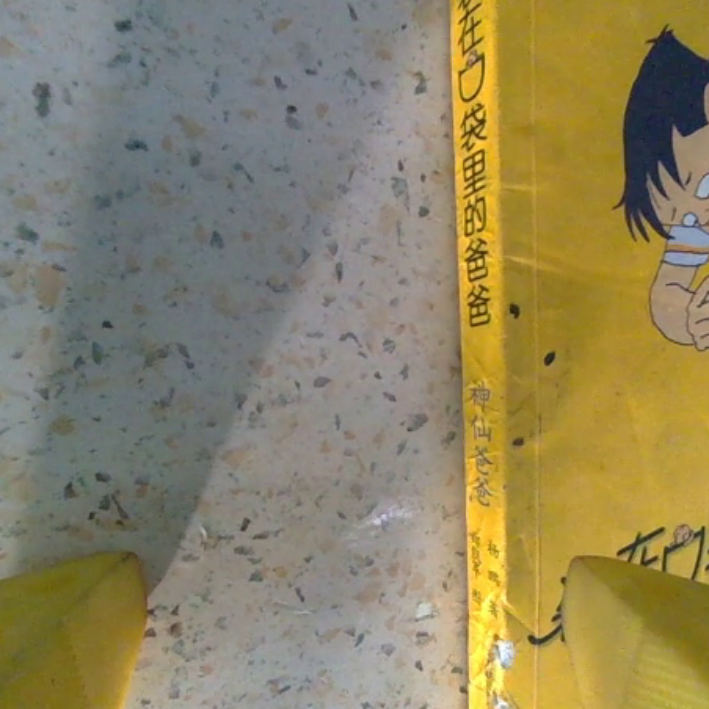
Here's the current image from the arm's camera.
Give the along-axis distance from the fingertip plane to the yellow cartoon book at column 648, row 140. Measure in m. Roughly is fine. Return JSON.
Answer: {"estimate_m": 0.05}
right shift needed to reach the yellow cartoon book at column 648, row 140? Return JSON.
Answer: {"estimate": true}
